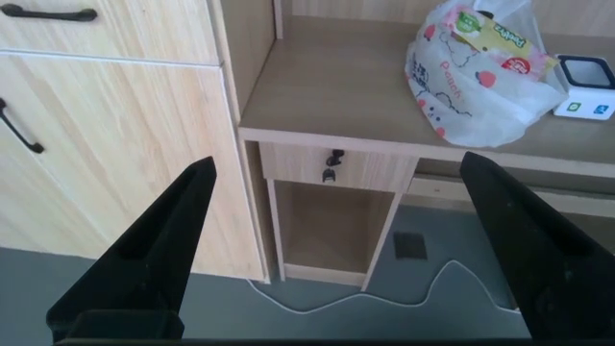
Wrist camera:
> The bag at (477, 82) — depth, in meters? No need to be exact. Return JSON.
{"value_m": 0.46}
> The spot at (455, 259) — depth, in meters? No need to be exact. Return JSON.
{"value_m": 1.03}
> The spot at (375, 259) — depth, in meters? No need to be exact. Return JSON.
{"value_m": 0.81}
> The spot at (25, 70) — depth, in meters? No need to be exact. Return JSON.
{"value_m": 0.47}
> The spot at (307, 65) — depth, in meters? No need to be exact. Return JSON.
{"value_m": 0.62}
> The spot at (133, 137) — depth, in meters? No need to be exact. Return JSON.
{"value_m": 0.55}
